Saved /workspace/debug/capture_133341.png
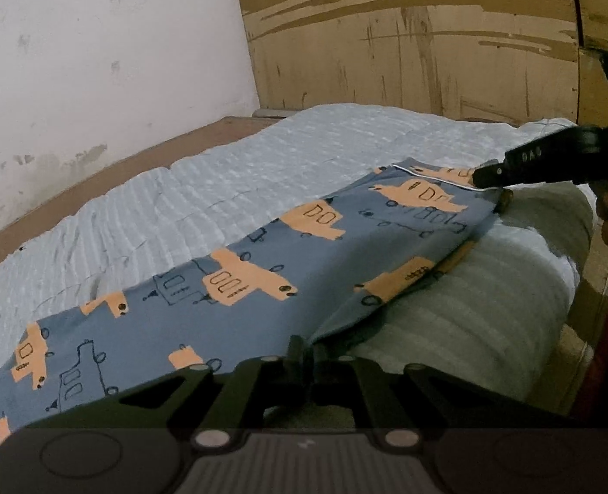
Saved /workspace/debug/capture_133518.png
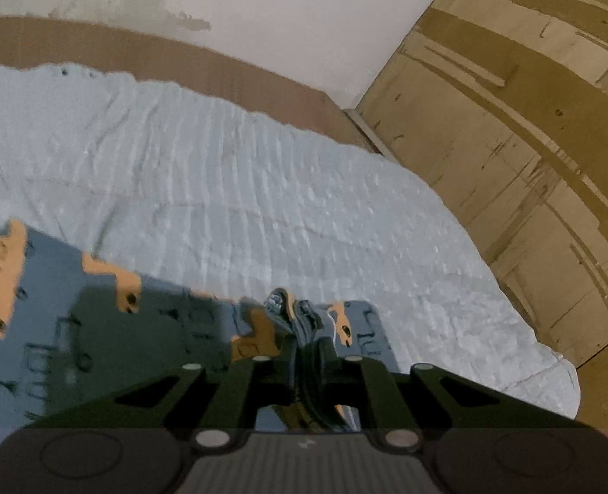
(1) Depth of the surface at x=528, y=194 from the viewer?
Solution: 67.3 cm.
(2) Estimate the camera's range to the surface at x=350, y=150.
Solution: 66.1 cm.
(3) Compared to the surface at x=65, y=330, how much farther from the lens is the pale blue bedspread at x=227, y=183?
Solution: 20.1 cm.
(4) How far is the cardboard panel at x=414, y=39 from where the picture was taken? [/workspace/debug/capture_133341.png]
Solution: 68.3 cm.
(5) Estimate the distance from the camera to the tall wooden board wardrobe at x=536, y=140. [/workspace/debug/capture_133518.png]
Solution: 66.3 cm.
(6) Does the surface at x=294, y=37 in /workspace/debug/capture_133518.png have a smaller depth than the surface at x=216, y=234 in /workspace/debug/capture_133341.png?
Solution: No.
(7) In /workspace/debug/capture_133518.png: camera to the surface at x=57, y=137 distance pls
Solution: 26.5 cm.
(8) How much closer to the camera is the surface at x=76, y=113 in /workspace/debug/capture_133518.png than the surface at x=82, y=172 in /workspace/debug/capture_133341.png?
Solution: 80.3 cm.
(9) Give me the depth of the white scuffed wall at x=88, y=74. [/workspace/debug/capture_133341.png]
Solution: 96.6 cm.
